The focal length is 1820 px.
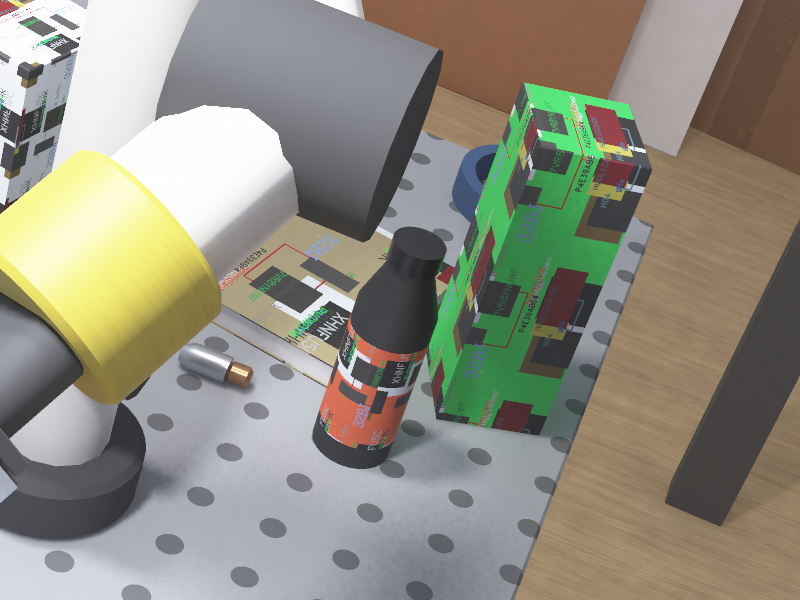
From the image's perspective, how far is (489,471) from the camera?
3.518 ft

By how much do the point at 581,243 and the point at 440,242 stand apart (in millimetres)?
91

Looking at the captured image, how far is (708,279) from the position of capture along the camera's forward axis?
10.220 ft

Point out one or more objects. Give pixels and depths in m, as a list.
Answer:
- box (535, 258): 1.031 m
- plug (215, 365): 1.059 m

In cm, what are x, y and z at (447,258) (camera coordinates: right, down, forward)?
(3.2, -2.8, 124.3)

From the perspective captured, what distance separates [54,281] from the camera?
1.900 ft

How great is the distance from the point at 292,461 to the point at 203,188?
444 mm

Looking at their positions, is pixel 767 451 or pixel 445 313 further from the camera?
pixel 767 451

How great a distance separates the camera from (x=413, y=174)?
132.0 centimetres

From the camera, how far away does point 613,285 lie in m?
1.275

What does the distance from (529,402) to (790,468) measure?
1.734 metres

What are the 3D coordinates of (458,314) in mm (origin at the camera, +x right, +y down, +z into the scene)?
(35, 9, 1088)

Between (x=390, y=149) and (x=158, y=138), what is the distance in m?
0.078

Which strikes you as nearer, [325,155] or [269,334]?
[325,155]

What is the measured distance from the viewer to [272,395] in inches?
42.23

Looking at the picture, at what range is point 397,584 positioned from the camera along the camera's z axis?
3.197 ft

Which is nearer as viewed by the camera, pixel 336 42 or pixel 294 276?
pixel 336 42

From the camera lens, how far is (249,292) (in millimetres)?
1119
